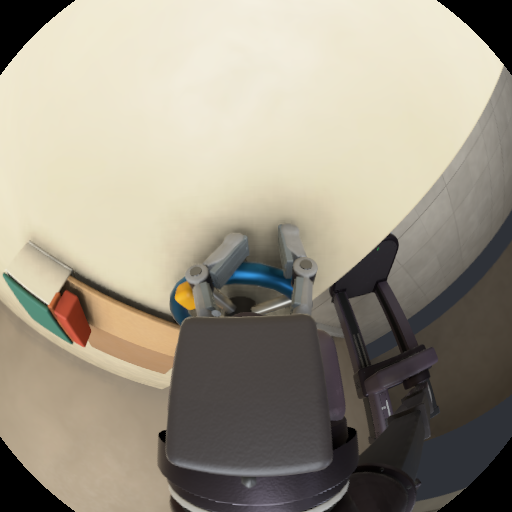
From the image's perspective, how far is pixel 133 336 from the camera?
209mm

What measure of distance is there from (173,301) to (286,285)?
8.7 centimetres

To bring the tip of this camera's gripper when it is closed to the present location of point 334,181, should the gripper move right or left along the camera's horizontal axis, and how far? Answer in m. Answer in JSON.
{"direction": "right", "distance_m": 0.049}

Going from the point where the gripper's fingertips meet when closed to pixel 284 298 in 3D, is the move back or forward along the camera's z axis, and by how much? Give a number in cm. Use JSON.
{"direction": "forward", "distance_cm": 2.4}

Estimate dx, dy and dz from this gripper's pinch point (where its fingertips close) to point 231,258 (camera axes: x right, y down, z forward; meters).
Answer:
(-0.013, 0.009, -0.015)

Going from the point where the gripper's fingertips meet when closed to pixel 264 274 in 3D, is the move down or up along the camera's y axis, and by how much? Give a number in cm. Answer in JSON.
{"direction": "down", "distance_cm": 1.9}

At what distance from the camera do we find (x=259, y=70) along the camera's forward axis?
0.061m

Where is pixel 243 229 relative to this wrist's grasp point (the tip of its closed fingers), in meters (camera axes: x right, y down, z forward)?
(-0.007, -0.010, 0.005)

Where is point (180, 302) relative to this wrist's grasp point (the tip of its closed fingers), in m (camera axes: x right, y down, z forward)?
(-0.046, 0.036, -0.010)

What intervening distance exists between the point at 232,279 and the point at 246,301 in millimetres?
47

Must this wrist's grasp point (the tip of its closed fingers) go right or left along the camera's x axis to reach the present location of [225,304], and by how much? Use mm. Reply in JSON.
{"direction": "left", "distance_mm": 23}

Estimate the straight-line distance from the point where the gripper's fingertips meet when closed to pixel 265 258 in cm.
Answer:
2.6

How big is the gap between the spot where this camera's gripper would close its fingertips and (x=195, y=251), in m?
0.047

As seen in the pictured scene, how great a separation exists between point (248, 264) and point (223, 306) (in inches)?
1.79

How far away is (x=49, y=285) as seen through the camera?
0.111 m

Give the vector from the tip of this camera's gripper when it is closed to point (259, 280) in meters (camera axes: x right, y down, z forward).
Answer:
(0.003, 0.023, -0.001)

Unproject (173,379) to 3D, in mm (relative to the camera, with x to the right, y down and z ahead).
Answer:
(-17, 25, 30)

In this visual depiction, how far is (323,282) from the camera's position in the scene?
0.165 meters

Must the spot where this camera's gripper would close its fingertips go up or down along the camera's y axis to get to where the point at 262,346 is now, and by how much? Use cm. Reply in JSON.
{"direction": "down", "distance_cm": 2.5}

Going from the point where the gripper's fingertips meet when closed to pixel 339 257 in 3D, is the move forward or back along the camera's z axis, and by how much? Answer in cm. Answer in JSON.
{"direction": "forward", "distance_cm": 2.5}
